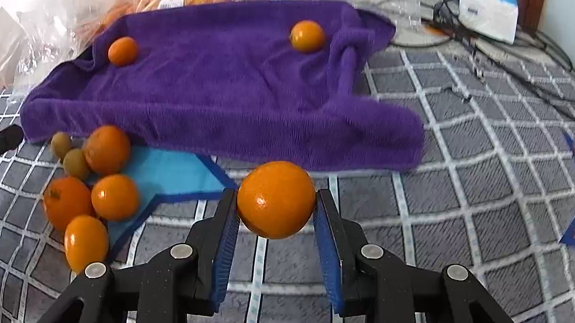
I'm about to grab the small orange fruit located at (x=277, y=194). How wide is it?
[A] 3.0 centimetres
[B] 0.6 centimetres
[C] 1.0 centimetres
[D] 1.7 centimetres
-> A
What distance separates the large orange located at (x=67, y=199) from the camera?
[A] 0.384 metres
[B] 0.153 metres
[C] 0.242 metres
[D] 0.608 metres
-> B
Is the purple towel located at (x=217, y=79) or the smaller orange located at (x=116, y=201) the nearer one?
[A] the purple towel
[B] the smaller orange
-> B
